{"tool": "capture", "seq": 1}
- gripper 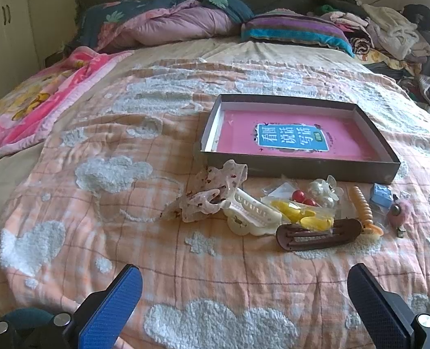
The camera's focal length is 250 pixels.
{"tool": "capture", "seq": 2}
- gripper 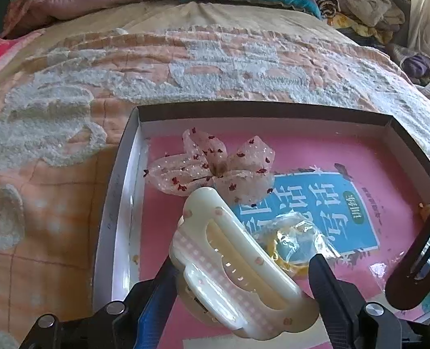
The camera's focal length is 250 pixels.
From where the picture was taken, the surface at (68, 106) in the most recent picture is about 0.282 m away.
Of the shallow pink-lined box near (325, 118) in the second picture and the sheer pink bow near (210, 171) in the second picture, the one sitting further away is the shallow pink-lined box.
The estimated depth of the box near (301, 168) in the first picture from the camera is 0.331 m.
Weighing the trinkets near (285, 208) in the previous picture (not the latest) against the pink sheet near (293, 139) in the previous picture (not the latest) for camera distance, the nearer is the trinkets.
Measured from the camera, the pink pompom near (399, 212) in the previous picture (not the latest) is 0.262 m away.
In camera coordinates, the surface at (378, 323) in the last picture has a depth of 0.055 m.
